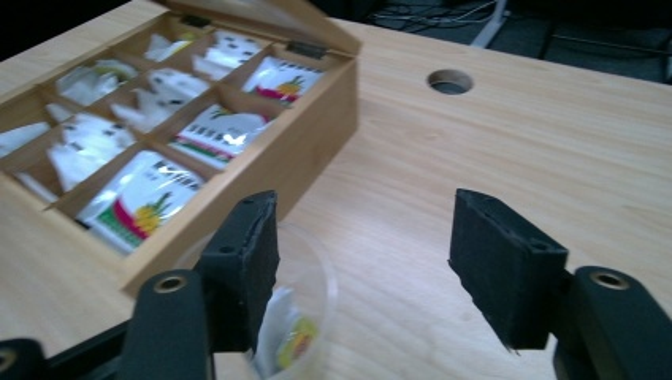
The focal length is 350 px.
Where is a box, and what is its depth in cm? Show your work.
Location: (278, 163)
Edges: (42, 216), (349, 36)
Span in pixels = sqrt((349 - 42)^2 + (216 - 36)^2) = 356 px
Physical span: about 22.5 cm
Depth = focal length * physical span / span in pixels = 350 * 22.5 / 356 = 22.1 cm
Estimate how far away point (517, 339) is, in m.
0.074
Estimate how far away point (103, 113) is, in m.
0.264
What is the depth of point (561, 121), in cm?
32.7
